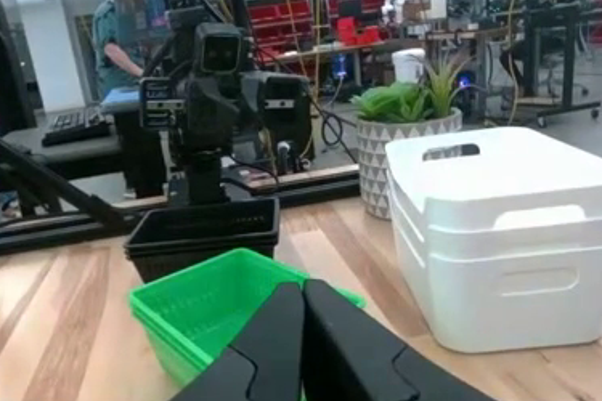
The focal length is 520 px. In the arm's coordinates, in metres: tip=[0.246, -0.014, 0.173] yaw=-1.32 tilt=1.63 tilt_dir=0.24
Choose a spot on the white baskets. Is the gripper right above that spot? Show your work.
White baskets: pixel (509, 228)
Spot straight below the gripper: below the image
Offset right in the image ≈ 0.156 m
Offset up in the image ≈ 0.236 m
Image right, in the arm's axes = (cos(yaw), sin(yaw)) = (cos(-1.32), sin(-1.32)) = (0.248, -0.969)
Image up, in the arm's axes = (-sin(yaw), cos(yaw)) = (0.969, 0.248)
Move = offset right * image right + offset up * image up = 0.156 * (0.248, -0.969) + 0.236 * (0.969, 0.248) = (0.267, -0.093) m
Target = tip + move = (0.246, -0.014) + (0.267, -0.093) = (0.513, -0.107) m
Distance to move = sqrt(0.267^2 + (-0.093)^2) = 0.283 m
Lined up (within 0.02 m)? 0.283 >= 0.02, so no
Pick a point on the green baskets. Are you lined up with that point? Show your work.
Green baskets: pixel (206, 308)
Spot straight below the gripper: below the image
Offset right in the image ≈ -0.070 m
Offset up in the image ≈ 0.310 m
Image right, in the arm's axes = (cos(yaw), sin(yaw)) = (cos(-1.32), sin(-1.32)) = (0.248, -0.969)
Image up, in the arm's axes = (-sin(yaw), cos(yaw)) = (0.969, 0.248)
Move = offset right * image right + offset up * image up = -0.070 * (0.248, -0.969) + 0.310 * (0.969, 0.248) = (0.283, 0.145) m
Target = tip + move = (0.246, -0.014) + (0.283, 0.145) = (0.529, 0.131) m
Distance to move = sqrt(0.283^2 + 0.145^2) = 0.318 m
Lined up (within 0.02 m)? 0.318 >= 0.02, so no
